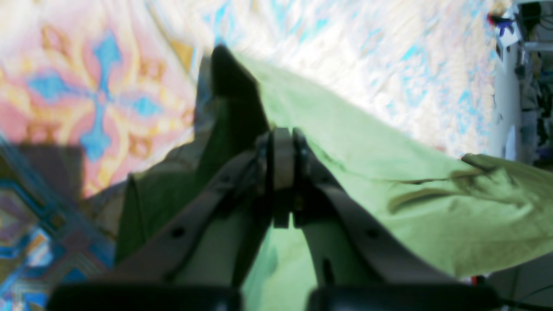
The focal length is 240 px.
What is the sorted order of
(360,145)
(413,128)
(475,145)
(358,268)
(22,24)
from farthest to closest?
(475,145) → (413,128) → (360,145) → (22,24) → (358,268)

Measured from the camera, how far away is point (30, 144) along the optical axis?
0.360 ft

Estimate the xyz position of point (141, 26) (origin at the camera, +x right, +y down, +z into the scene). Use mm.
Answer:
(-79, -75, 133)

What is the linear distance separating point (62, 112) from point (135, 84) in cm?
3.7

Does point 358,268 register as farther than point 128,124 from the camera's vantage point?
No

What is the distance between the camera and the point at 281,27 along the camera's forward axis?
192mm

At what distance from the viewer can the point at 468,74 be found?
50.2 cm

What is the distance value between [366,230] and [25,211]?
0.15 m

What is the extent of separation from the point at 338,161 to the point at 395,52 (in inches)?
7.86

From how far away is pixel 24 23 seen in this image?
0.343ft

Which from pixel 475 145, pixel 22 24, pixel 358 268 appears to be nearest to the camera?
pixel 358 268

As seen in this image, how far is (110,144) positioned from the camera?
129mm

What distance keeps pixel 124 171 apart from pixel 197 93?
6.5 cm

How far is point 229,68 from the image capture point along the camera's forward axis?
0.516 feet

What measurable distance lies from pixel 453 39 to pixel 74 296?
586mm

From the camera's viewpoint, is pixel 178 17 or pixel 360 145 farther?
pixel 360 145

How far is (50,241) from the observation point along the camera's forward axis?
4.59 inches

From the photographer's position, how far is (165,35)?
14.1 centimetres

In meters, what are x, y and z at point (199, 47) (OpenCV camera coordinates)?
(-0.053, -0.072, 0.153)

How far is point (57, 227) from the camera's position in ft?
0.39

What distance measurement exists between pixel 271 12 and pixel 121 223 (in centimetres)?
18.1

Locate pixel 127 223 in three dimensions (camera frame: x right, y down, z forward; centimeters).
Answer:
(-8.5, 3.6, 12.9)

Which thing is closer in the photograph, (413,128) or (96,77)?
(96,77)
